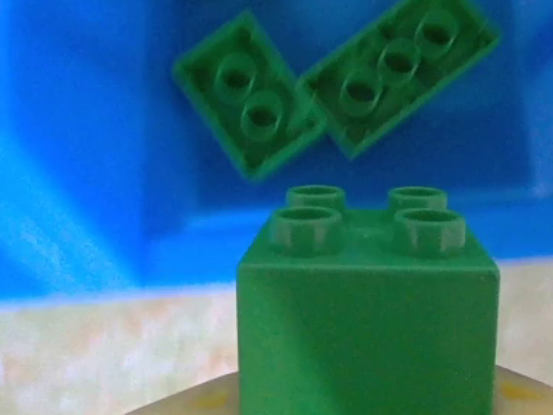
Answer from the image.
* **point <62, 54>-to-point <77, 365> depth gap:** 0.097 m
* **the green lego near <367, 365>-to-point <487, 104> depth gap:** 0.133 m
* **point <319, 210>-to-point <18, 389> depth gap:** 0.155 m
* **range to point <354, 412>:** 0.071 m
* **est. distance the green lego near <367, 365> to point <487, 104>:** 0.159 m
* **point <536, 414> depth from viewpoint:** 0.071 m
